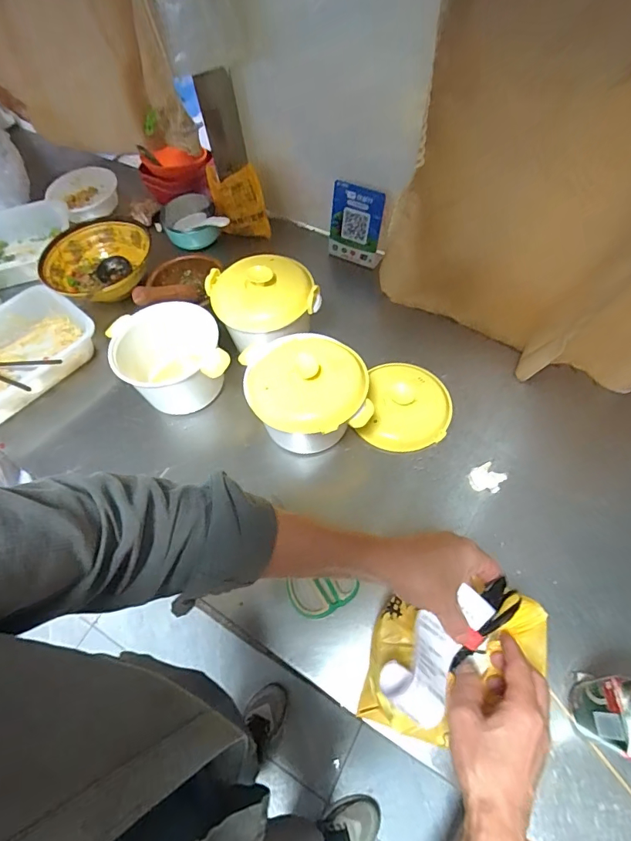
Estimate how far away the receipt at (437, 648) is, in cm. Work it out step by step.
Edges: (476, 591), (401, 711)
Physical size ≈ 14.0 cm
Apparent size = √((476 - 401)² + (711 - 591)²) = 142 px
Focal length ≈ 440 px
Depth = focal length × physical size / apparent size = 440 × 14.0 / 142 = 43.4 cm
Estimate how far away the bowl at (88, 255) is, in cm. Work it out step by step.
Edges: (38, 261), (147, 261)
Physical size ≈ 22.0 cm
Apparent size = 147 - 38 = 109 px
Depth = focal length × physical size / apparent size = 440 × 22.0 / 109 = 88.8 cm
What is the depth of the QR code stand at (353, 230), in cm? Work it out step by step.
Edges: (361, 185), (353, 263)
Physical size ≈ 15.5 cm
Apparent size = √((361 - 353)² + (263 - 185)²) = 78 px
Depth = focal length × physical size / apparent size = 440 × 15.5 / 78 = 87.4 cm
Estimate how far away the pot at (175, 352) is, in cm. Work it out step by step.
Edges: (107, 358), (230, 358)
Physical size ≈ 20.6 cm
Apparent size = 230 - 107 = 123 px
Depth = focal length × physical size / apparent size = 440 × 20.6 / 123 = 73.7 cm
